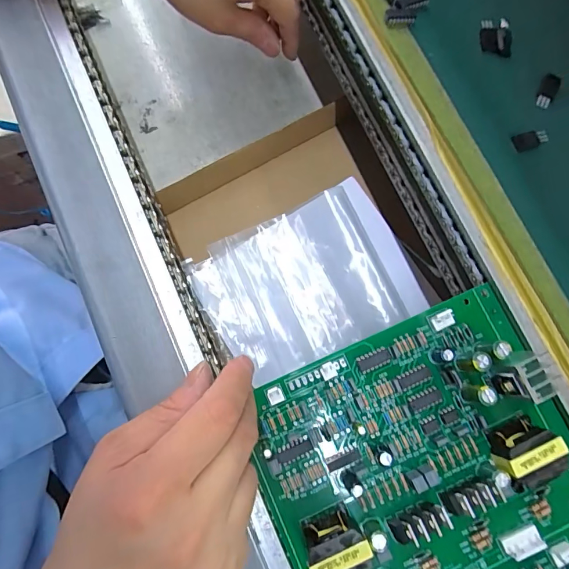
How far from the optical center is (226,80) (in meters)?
0.377

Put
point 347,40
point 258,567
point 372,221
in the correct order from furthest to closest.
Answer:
point 372,221
point 347,40
point 258,567

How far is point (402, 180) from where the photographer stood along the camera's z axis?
0.282 meters

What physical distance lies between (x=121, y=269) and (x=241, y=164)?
15.8 cm

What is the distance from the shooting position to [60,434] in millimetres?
245

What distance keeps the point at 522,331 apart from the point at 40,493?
0.287 m

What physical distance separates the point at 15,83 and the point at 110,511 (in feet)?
0.789

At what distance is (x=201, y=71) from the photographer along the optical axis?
380 millimetres

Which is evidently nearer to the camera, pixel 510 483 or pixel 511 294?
pixel 510 483

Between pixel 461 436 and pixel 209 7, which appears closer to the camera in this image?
pixel 461 436

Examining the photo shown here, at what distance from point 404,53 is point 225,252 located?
18.8 cm

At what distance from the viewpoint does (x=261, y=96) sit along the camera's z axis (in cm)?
37.4

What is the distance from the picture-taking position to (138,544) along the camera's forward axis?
14.9 cm

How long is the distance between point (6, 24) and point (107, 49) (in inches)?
5.93

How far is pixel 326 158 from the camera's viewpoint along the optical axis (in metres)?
0.361

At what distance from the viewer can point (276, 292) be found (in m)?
0.331

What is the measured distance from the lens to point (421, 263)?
344 mm

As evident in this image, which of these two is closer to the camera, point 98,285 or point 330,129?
point 98,285

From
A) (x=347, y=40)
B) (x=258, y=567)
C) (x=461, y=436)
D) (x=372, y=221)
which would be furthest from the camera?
(x=372, y=221)

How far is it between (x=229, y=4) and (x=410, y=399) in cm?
27.8

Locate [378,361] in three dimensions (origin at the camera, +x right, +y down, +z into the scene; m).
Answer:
(0.052, 0.043, 0.227)

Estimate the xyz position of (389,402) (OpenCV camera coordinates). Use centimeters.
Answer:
(5.7, 6.4, 22.4)

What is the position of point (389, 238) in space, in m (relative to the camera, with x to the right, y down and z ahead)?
(0.090, -0.039, 0.353)
